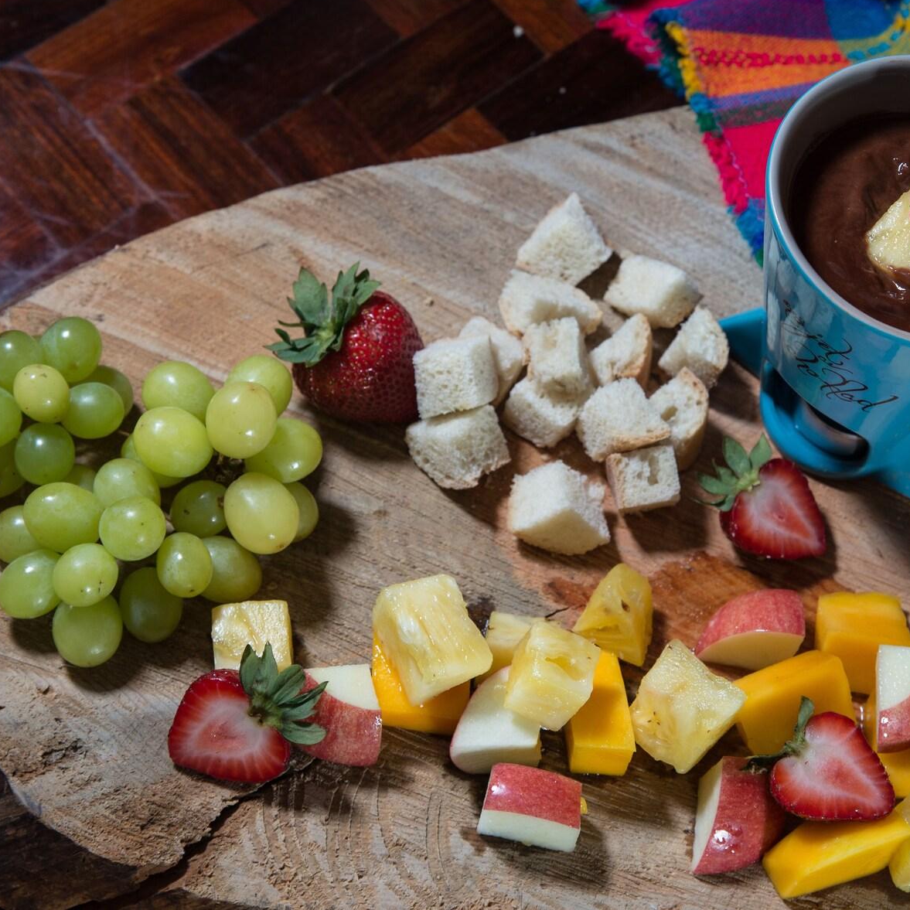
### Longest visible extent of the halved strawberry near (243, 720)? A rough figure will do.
about 2 inches

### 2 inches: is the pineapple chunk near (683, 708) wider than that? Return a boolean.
false

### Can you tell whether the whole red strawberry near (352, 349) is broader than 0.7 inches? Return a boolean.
true

